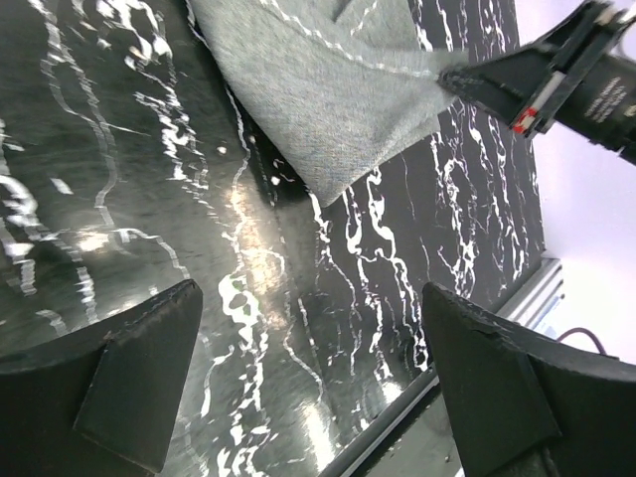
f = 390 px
What depth does the camera see pixel (594, 264) at, in millimetres? A rough figure will do. Return JSON.
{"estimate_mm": 683}
How far into the scene is pixel (38, 214), counting from the camera, in millimetres? A rough figure will do. Return JSON.
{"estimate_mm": 207}
For the log: distance between pixel (417, 307) and pixel (82, 269), in millimetres? A rough figure will do. Return JSON.
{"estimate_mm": 328}
Range to pixel (127, 221), in millimetres? A rough figure will do. Return JSON.
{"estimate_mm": 236}
